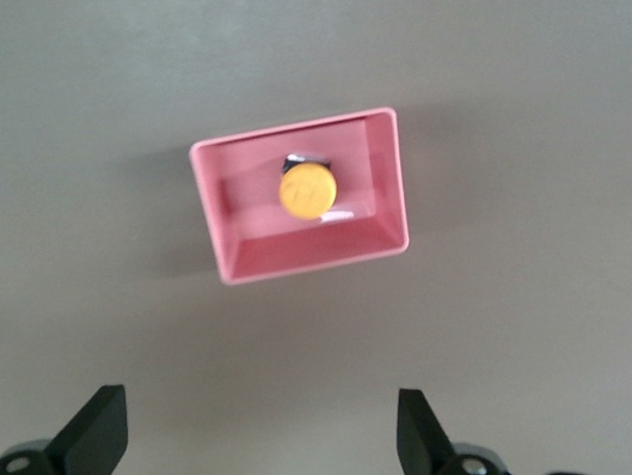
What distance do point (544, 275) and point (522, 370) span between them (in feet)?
0.352

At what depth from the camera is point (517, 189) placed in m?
0.425

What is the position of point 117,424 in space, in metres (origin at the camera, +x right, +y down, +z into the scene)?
(-0.061, 0.058, 0.141)

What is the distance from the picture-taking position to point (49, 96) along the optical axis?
355 millimetres

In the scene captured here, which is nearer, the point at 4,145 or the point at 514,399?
the point at 4,145

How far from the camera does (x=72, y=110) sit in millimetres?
361

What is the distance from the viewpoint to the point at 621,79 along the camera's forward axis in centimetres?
40.2

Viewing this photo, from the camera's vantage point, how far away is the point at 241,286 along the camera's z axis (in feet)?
1.401

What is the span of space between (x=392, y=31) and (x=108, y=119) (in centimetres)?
24.0

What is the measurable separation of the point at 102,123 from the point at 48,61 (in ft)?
0.195

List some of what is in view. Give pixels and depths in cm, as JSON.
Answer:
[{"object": "pink bin", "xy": [252, 212], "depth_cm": 40.3}]

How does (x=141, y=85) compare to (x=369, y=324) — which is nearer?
(x=141, y=85)

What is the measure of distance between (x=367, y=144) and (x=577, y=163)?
194 mm

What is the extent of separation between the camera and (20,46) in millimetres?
342

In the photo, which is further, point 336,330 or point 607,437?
point 607,437

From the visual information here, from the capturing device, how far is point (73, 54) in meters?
0.348

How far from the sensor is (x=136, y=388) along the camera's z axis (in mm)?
450

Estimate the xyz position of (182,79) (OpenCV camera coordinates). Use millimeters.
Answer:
(-107, -126, 363)
